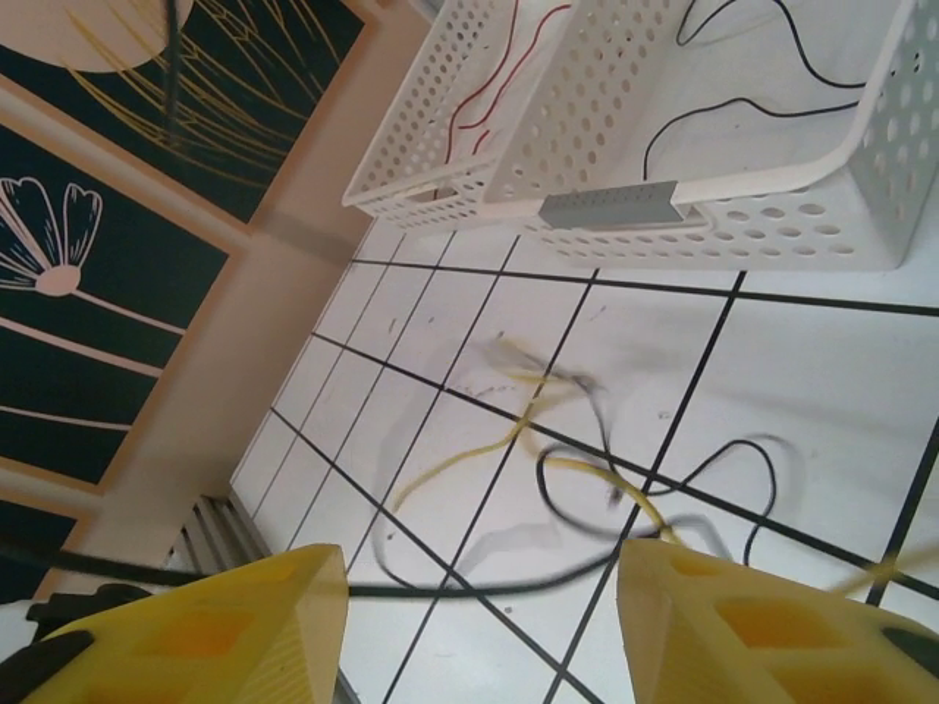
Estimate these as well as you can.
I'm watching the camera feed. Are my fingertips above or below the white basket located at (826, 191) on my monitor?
Below
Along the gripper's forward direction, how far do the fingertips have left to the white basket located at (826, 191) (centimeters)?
13.7 cm
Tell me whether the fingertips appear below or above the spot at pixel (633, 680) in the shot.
Above
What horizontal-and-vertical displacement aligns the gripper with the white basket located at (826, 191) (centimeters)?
Right 12.2 cm, up 3.5 cm
